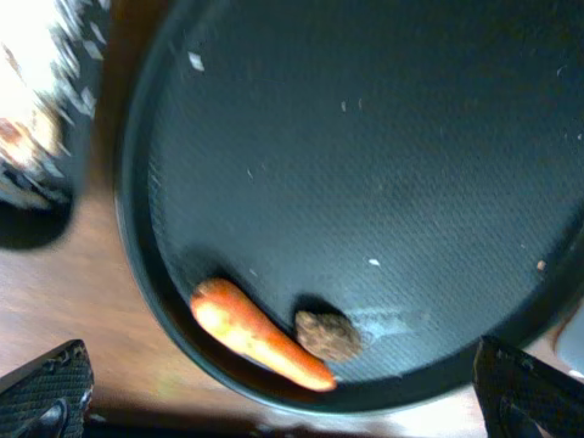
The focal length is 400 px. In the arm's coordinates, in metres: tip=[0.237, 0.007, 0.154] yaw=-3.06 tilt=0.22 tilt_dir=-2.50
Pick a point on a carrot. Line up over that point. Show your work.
Carrot: at (226, 314)
Spot straight below the gripper: (235, 188)
Offset right in the image ≈ -0.010 m
Offset up in the image ≈ -0.071 m
Image right, in the arm's axes = (cos(yaw), sin(yaw)) = (cos(-3.06), sin(-3.06)) = (-0.997, -0.082)
Image up, in the arm's axes = (-sin(yaw), cos(yaw)) = (0.082, -0.997)
Move = offset right * image right + offset up * image up = -0.010 * (-0.997, -0.082) + (-0.071) * (0.082, -0.997) = (0.004, 0.072) m
Goal = tip + move = (0.237, 0.007) + (0.004, 0.072) = (0.241, 0.079) m
Distance to move = sqrt(0.004^2 + 0.072^2) = 0.072 m
Already lined up (within 0.02 m)? 0.072 >= 0.02, so no
